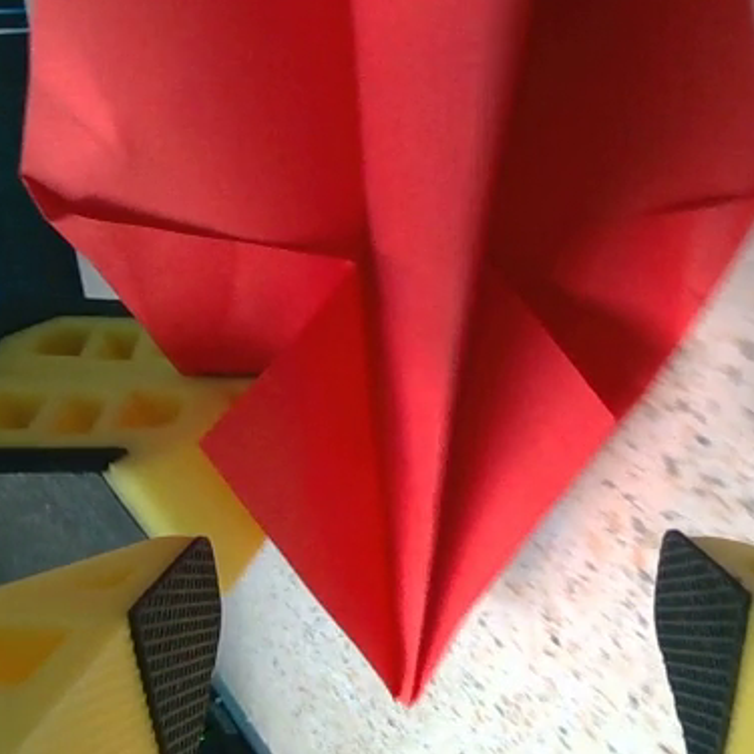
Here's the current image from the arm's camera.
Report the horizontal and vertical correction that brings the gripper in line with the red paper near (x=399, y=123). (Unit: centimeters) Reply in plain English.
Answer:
You point straight at the red paper after moving 0.5 centimetres to the left and 4.5 centimetres up.
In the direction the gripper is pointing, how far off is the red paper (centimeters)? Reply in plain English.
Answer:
Looking down the gripper's axis, the fingertips are behind the red paper by 3.6 centimetres.
